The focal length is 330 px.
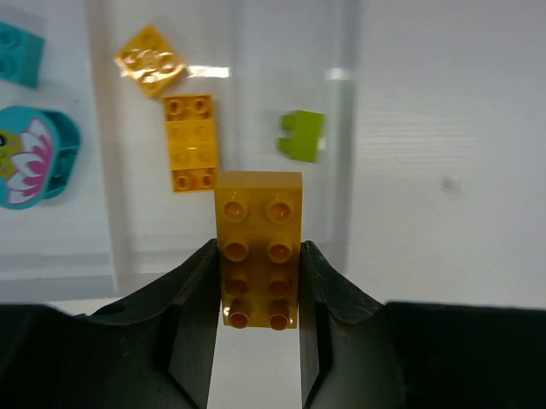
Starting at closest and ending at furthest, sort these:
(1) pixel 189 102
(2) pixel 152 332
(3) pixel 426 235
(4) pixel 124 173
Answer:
(2) pixel 152 332, (1) pixel 189 102, (4) pixel 124 173, (3) pixel 426 235

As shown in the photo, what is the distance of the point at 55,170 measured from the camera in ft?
0.687

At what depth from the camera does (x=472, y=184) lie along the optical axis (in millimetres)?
274

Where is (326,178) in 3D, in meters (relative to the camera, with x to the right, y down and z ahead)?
(0.044, -0.024, 0.257)

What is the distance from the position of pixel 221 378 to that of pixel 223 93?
237mm

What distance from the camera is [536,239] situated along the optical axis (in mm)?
295

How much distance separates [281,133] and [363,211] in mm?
91

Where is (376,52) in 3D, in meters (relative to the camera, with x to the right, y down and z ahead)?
(0.078, -0.114, 0.240)

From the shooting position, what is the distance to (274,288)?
128 mm

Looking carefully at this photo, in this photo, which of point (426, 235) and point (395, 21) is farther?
point (426, 235)

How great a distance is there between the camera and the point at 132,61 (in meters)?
0.203

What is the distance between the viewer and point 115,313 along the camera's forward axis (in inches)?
2.74

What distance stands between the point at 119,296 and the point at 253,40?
216mm

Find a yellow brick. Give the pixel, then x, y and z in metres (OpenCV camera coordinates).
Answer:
(190,142), at (-0.051, -0.044, 0.217)

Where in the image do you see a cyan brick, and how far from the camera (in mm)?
[19, 53], 193 mm

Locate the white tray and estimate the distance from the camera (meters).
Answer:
[256, 94], 0.234 meters

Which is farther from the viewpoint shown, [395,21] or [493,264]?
[493,264]

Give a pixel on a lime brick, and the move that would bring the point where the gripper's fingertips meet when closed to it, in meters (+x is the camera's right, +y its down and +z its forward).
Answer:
[301,135], offset (0.026, -0.065, 0.065)

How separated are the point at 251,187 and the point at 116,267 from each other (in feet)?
0.599

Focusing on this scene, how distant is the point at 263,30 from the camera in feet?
0.737

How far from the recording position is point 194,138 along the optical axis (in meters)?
0.217
